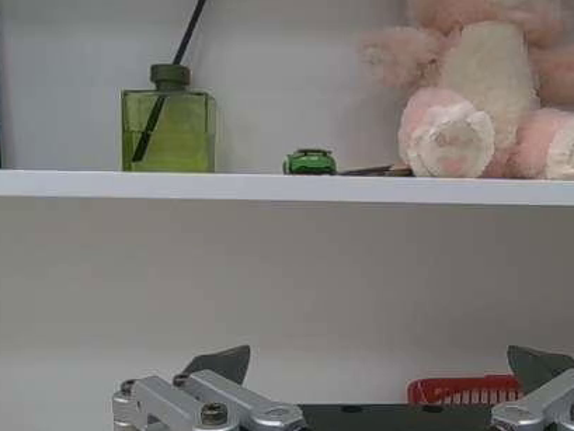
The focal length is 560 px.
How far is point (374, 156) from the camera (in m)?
0.626
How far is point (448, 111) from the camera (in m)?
0.414
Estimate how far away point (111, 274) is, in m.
0.624
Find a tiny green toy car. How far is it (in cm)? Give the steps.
Position in the image: (308, 162)
Edge pixels: (285, 161), (334, 161)
Span in the image = 334 - 285 = 49 px
Real span ≈ 4.1 cm
Depth = focal length × real span / span in the image = 560 × 4.1 / 49 = 46.9 cm
